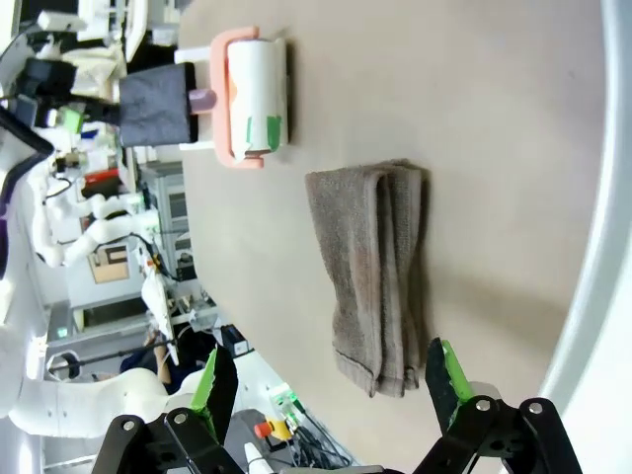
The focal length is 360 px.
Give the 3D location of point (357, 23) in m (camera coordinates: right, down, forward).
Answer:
(0.031, -0.167, 0.238)

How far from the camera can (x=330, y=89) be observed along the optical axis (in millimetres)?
283

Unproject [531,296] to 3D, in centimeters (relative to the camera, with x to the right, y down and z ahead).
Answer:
(11.8, 2.9, 17.3)

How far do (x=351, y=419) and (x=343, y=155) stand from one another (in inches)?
10.66

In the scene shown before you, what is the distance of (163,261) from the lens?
198.0cm

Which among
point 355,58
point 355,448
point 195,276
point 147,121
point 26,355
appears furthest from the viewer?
point 26,355

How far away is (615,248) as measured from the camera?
0.12 meters

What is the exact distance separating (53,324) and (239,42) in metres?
6.12

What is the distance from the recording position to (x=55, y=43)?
0.31m

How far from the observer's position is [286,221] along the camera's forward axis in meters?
0.39

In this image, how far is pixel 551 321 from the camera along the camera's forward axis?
164 mm

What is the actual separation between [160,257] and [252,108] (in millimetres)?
1953

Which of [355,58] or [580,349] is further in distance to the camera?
[355,58]

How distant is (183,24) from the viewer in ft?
1.98

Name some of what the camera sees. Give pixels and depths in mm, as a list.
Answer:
- cloth [374, 272]: 223 mm

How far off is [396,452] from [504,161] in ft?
0.91

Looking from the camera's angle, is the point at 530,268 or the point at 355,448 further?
the point at 355,448

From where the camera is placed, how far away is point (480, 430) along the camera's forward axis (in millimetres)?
79
